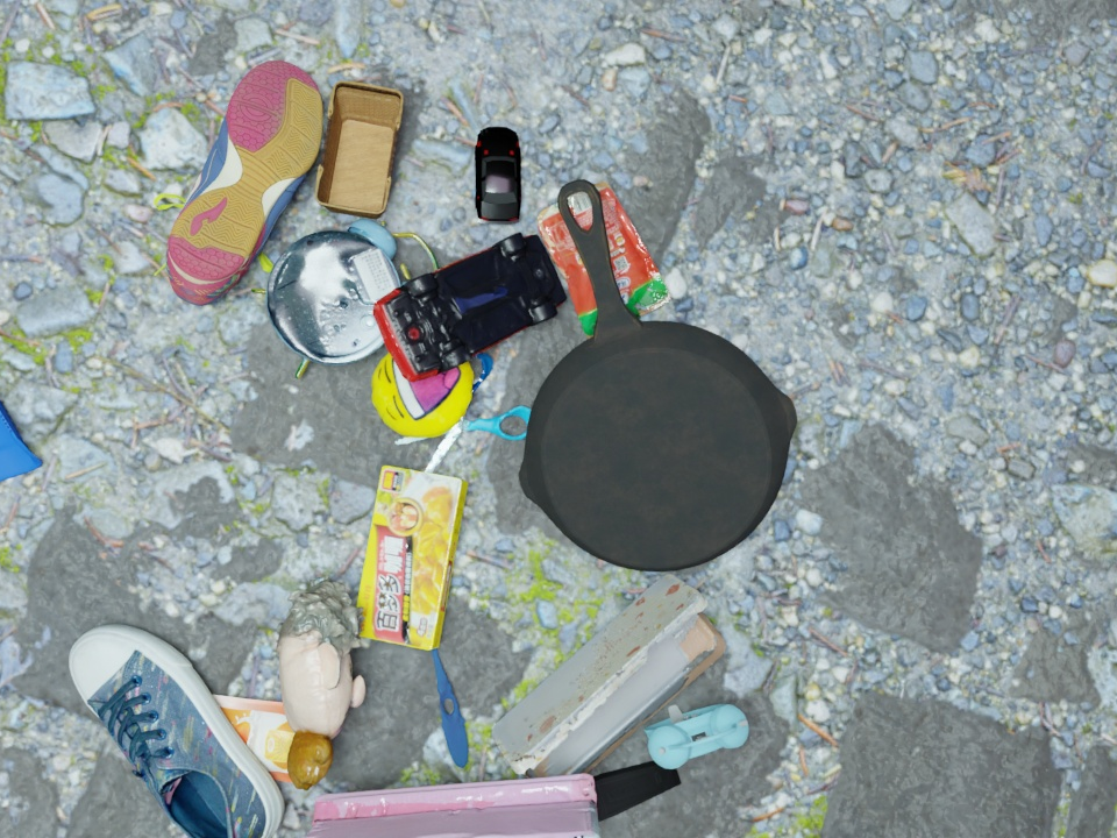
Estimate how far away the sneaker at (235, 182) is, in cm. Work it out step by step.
Edge pixels: (300, 68), (193, 304)
Physical size parallel to the image plane ≈ 22.8 cm
Size in pixels = √((300 − 193)² + (304 − 68)²) = 259 px
Focal length ≈ 1070 px
Distance from the camera = focal length × physical size / size in pixels = 1070 × 22.8 / 259 = 94.2 cm
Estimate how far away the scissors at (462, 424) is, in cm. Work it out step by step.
Edge pixels: (486, 353), (399, 444)
Physical size parallel to the image plane ≈ 11.3 cm
Size in pixels = √((486 − 399)² + (444 − 353)²) = 126 px
Distance from the camera = focal length × physical size / size in pixels = 1070 × 11.3 / 126 = 96.0 cm
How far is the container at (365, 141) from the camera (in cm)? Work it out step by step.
Edge pixels: (370, 84), (349, 214)
Physical size parallel to the image plane ≈ 11.7 cm
Size in pixels = √((370 − 349)² + (214 − 84)²) = 132 px
Distance from the camera = focal length × physical size / size in pixels = 1070 × 11.7 / 132 = 94.8 cm
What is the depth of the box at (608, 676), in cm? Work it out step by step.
Edge pixels: (512, 770), (705, 600)
Physical size parallel to the image plane ≈ 22.5 cm
Size in pixels = √((705 − 512)² + (770 − 600)²) = 257 px
Distance from the camera = focal length × physical size / size in pixels = 1070 × 22.5 / 257 = 93.7 cm
